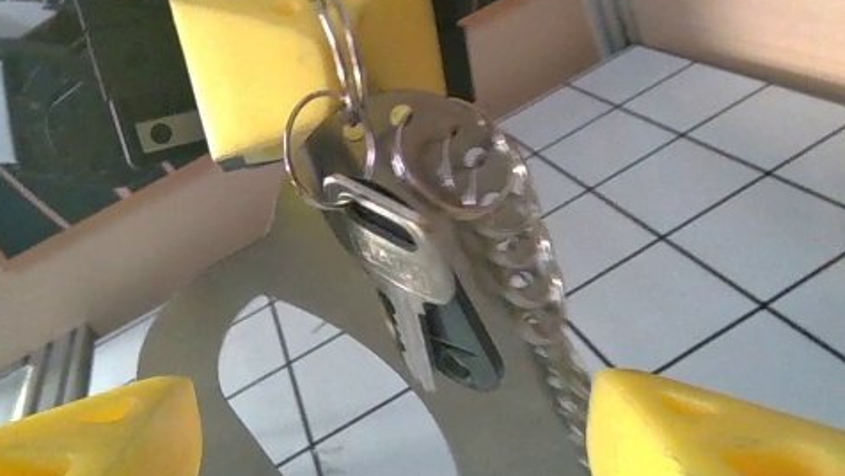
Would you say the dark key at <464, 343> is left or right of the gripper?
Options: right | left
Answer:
right
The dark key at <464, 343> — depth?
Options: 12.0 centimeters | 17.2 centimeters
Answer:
12.0 centimeters
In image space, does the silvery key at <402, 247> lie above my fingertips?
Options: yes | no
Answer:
yes
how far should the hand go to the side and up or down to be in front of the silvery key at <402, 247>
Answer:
0.2 centimeters right, 0.9 centimeters up
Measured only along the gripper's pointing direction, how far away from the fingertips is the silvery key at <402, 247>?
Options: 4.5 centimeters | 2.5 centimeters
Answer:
2.5 centimeters
